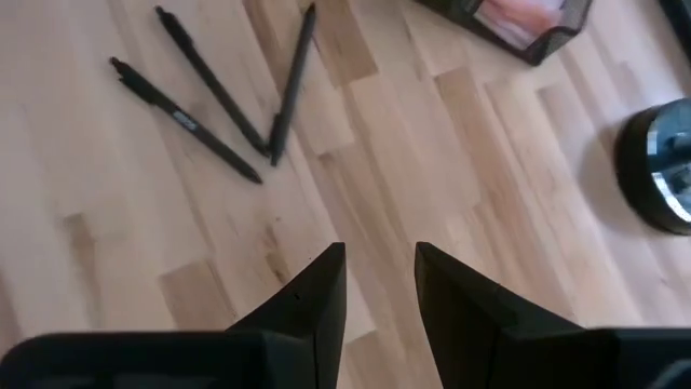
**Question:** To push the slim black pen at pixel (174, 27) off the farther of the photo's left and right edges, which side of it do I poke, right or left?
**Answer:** left

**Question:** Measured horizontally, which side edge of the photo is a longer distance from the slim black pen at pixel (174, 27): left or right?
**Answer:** right

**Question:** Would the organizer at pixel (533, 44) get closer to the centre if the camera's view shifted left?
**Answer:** no

